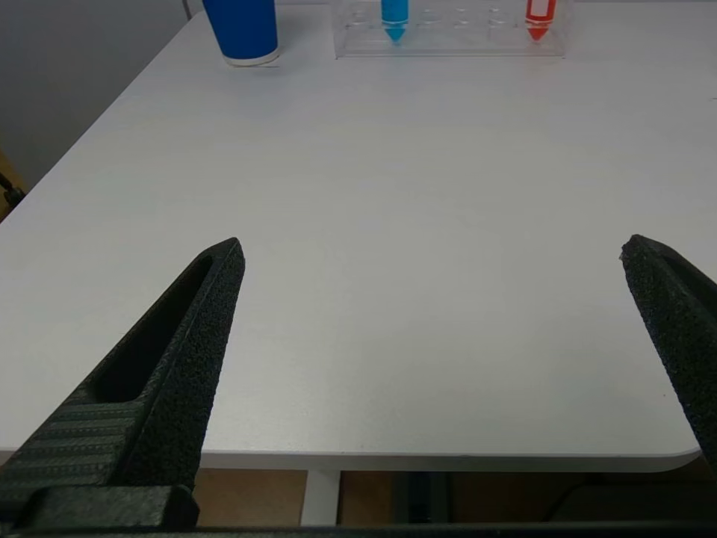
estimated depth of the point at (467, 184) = 348 mm
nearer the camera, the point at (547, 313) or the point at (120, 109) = the point at (547, 313)
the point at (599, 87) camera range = 447 mm
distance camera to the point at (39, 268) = 319 mm
